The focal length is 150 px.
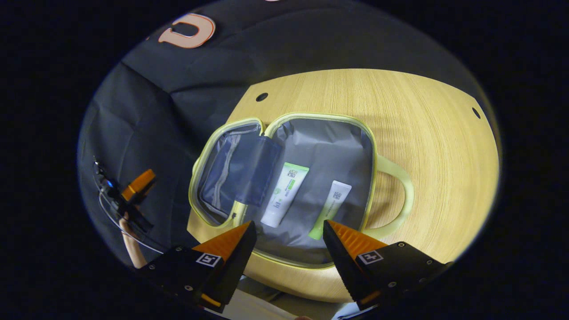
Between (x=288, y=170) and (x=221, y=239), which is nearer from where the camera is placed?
(x=221, y=239)

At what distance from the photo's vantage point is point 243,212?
252mm

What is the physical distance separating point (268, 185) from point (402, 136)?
332 mm

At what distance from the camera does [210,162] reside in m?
0.395

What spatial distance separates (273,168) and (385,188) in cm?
24.5

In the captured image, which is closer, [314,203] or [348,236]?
[348,236]

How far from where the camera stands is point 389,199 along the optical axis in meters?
0.215

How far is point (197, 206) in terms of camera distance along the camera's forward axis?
319 mm

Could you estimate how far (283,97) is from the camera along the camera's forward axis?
1.496 ft

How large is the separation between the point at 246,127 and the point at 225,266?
36.9 centimetres

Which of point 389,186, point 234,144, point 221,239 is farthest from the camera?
point 234,144

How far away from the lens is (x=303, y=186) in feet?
0.922

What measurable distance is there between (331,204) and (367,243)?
141mm

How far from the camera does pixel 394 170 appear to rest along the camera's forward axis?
0.612ft

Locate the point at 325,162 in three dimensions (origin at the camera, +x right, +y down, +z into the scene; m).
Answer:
(0.083, -0.003, 0.288)

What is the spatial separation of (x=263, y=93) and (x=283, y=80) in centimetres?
10.7

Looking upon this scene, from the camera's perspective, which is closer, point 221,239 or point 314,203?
point 221,239

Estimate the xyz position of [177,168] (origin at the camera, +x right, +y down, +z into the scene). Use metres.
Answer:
(-0.592, 0.025, 0.633)

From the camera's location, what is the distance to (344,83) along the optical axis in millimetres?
363

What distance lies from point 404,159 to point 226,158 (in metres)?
0.449

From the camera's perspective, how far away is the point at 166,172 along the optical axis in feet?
1.887

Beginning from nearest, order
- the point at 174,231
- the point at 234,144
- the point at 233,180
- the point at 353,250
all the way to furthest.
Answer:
the point at 353,250 < the point at 233,180 < the point at 234,144 < the point at 174,231

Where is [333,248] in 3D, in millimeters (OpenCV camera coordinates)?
(43, 84, 101)
